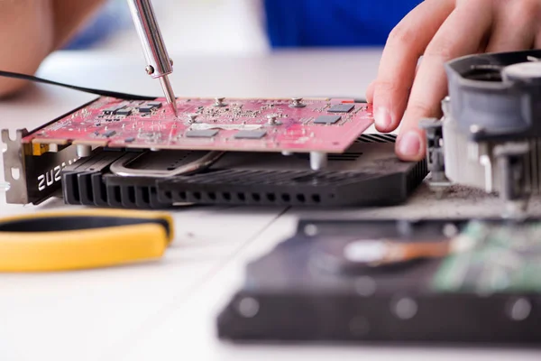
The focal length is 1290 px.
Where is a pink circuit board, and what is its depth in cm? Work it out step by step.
Location: (212, 124)
Endpoints: (25, 138), (371, 122)
Span in pixels = √((371 - 25)² + (138 - 122)²) = 346 px
Physical span ≈ 19.6 cm
Distance from the camera = focal length × physical span / span in pixels = 1290 × 19.6 / 346 = 73.1 cm
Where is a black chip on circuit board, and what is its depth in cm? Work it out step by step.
Location: (251, 134)
Endpoints: (234, 135), (266, 133)
Span in pixels = √((266 - 234)² + (135 - 133)²) = 32 px
Physical span ≈ 1.7 cm
Distance from the camera = focal length × physical span / span in pixels = 1290 × 1.7 / 32 = 68.5 cm
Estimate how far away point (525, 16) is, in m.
0.817
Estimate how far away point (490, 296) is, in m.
0.511
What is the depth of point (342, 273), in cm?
53.2
